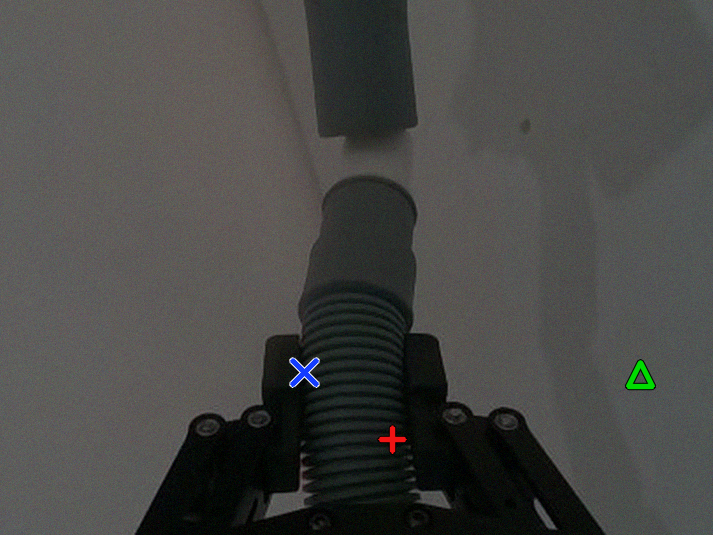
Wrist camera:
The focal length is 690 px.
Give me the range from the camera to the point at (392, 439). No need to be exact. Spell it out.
Fifteen centimetres
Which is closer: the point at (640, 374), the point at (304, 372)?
The point at (304, 372)
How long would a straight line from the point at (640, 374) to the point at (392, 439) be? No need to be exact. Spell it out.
Nine centimetres
